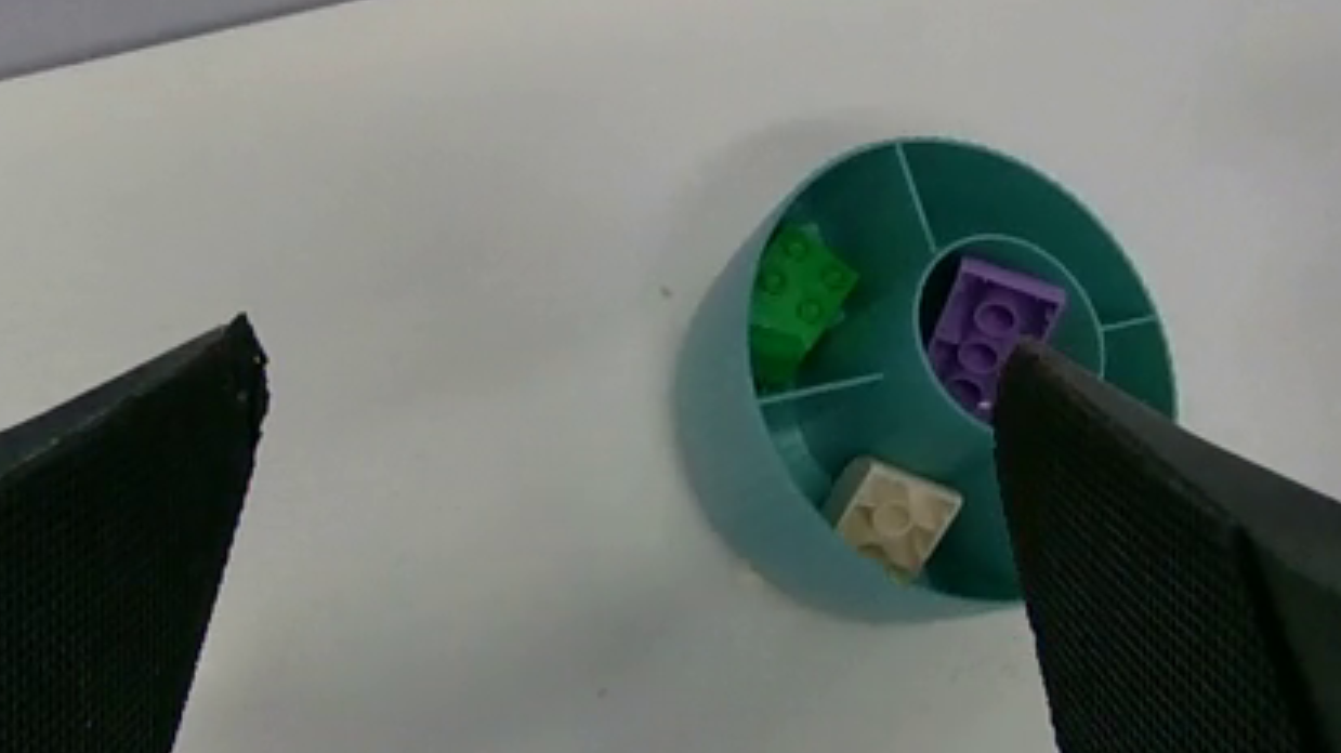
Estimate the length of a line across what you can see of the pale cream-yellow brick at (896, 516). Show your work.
Real size ≈ 3.7 cm
Opposite edges: (840, 482), (940, 542)
Size in the image = √((940 - 840)² + (542 - 482)²) = 117 px
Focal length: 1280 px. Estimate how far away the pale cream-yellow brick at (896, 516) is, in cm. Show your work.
Depth = focal length · real size / size in the image = 1280 · 3.7 / 117 = 40.5 cm
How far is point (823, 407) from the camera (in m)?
0.406
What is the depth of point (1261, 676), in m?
0.081
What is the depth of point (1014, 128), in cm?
54.4
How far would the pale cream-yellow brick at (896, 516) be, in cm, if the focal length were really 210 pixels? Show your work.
Depth = focal length · real size / size in the image = 210 · 3.7 / 117 = 6.6 cm
